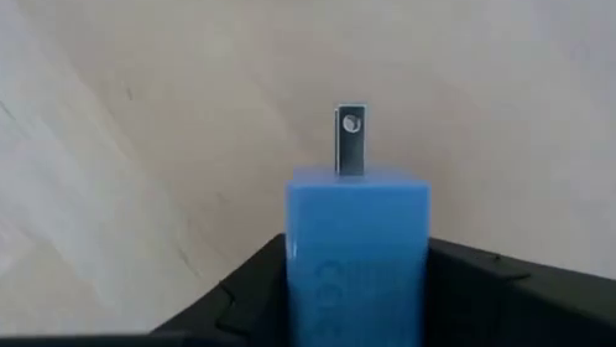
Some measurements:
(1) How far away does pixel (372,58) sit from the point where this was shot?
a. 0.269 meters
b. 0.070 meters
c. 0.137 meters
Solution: c
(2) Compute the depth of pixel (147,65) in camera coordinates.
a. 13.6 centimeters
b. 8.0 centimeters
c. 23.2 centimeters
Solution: a
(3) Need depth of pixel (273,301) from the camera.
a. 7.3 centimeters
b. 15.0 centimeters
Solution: a
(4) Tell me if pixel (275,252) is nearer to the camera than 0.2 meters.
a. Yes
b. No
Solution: a
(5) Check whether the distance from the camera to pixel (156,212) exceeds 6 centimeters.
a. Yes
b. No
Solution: a
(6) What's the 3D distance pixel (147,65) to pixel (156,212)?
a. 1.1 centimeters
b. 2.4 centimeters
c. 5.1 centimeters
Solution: c
